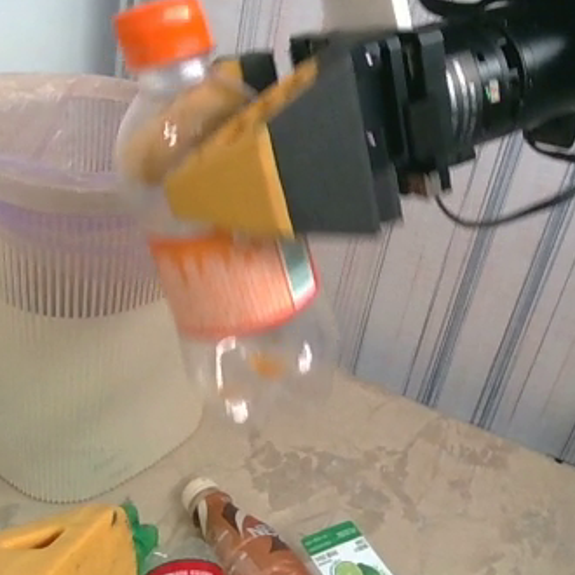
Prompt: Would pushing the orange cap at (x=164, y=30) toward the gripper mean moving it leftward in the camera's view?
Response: No

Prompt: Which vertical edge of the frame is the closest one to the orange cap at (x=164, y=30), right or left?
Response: Left

